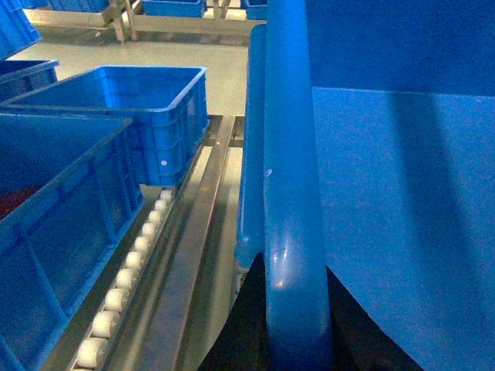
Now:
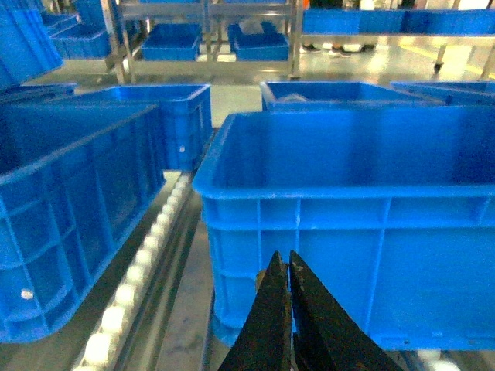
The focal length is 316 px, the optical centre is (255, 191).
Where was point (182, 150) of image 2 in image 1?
[163, 163]
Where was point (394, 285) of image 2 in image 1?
out of view
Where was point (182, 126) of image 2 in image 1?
[162, 138]
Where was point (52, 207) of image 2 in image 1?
out of view
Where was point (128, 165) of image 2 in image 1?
[86, 210]
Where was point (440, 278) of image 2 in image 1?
out of view
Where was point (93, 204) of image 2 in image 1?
[30, 285]
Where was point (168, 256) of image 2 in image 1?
[135, 307]
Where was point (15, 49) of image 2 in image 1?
out of view
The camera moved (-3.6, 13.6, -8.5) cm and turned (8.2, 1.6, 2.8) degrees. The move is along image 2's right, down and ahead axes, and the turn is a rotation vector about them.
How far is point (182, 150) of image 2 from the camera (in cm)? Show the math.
Match in image 1: (163, 163)
Lens distortion: small
With the camera's turn undone = (163, 163) rotated by (-8.2, -1.6, -2.8) degrees = (153, 213)
Shift in y = 213 − 150 = 63 px
Pixels from centre = 213 − 191 = 22 px
Depth = (focal length × move down − pixels from centre × move ahead) ÷ shift = (316 × 13.6 − 22 × (-8.5)) ÷ 63 = (4297.6 − (-187)) ÷ 63 = 4484.6 ÷ 63 = 71.2 cm
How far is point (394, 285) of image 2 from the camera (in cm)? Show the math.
Match in image 1: out of view, so can't triangulate
Depth ≈ 26.0 cm
